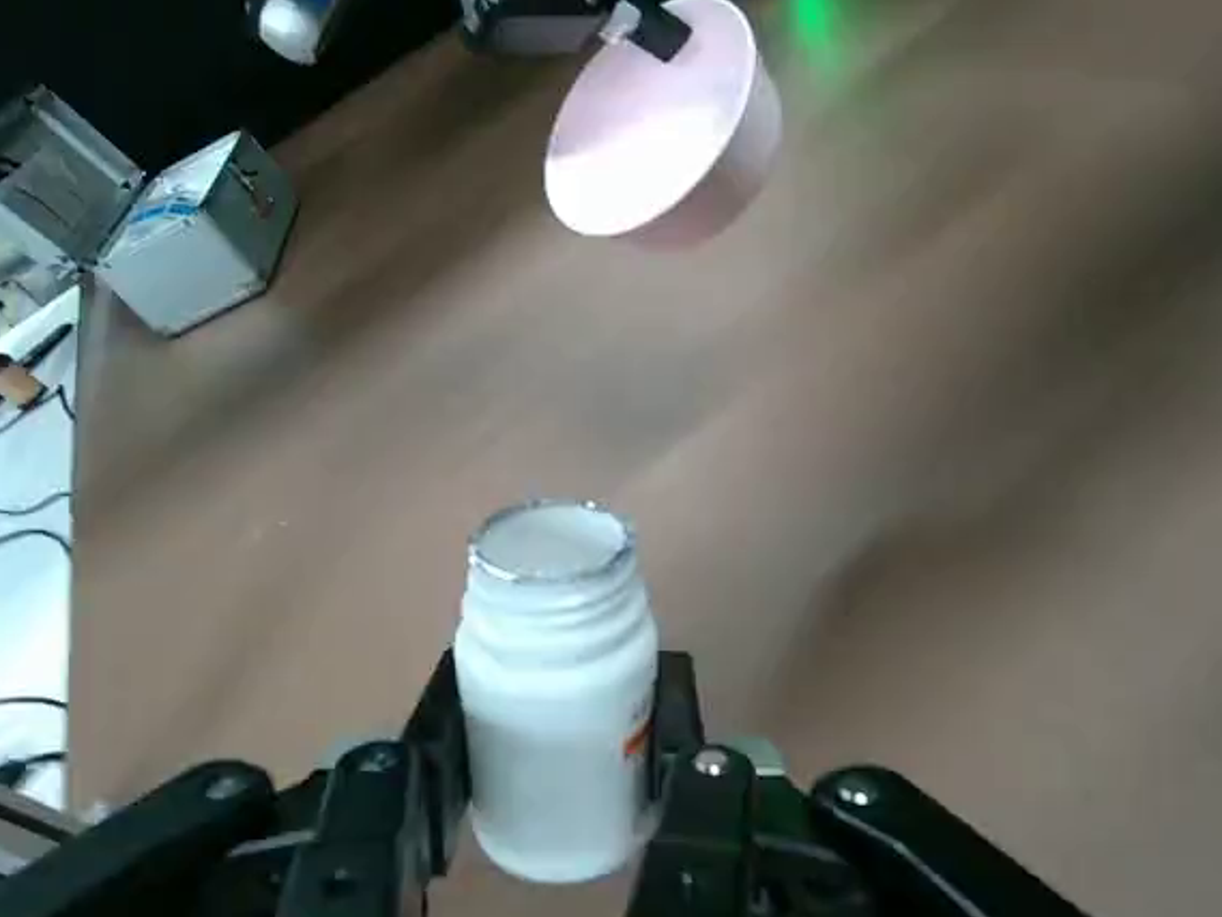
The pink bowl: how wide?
4.1 in
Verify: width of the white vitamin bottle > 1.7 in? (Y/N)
N
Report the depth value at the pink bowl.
13.6 in
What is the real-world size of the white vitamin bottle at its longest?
2.4 in
